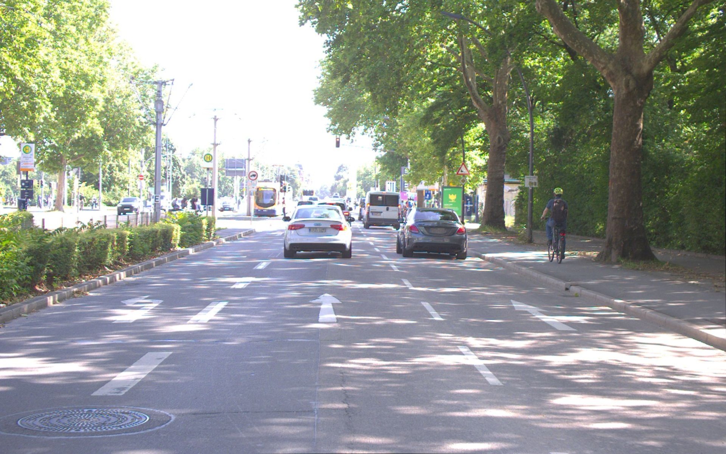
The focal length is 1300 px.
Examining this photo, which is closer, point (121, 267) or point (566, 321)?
point (566, 321)

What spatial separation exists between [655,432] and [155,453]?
3374 mm

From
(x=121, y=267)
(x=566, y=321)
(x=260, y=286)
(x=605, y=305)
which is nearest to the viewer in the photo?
(x=566, y=321)

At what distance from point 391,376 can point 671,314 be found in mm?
7443

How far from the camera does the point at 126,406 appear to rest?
365 inches

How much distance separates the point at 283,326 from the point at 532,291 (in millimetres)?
8285

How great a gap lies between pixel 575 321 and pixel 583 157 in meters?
39.6

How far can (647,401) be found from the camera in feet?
33.2

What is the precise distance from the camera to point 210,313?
664 inches

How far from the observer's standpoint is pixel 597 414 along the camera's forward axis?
31.0ft

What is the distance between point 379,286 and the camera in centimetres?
2211

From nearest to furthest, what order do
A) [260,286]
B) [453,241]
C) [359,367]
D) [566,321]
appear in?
[359,367]
[566,321]
[260,286]
[453,241]

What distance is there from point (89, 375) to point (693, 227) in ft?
99.9

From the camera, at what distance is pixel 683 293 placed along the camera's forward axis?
20995mm

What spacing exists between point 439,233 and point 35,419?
27.2 m

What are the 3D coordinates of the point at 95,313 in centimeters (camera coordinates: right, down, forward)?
(-348, 118, 1702)

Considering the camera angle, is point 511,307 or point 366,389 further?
point 511,307

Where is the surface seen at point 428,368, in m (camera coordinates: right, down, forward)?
(0.61, 1.31, 11.69)

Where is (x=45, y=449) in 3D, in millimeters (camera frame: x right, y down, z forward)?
(-1874, 1344, 7716)

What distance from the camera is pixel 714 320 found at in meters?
16.5

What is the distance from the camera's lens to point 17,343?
1371 centimetres

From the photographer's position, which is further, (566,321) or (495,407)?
(566,321)

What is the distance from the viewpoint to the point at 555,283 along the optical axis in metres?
25.2
